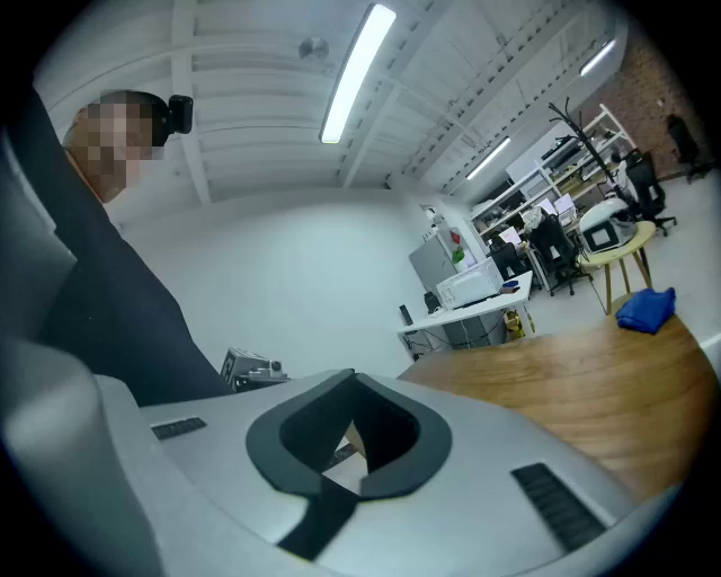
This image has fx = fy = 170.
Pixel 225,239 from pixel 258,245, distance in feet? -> around 1.1 feet
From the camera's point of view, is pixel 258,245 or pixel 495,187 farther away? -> pixel 495,187
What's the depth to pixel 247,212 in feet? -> around 5.0 feet
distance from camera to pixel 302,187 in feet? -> around 6.4 feet
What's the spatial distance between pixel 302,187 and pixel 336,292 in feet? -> around 4.8 feet
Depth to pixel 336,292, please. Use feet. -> around 5.3 feet
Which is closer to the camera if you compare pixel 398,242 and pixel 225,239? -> pixel 225,239
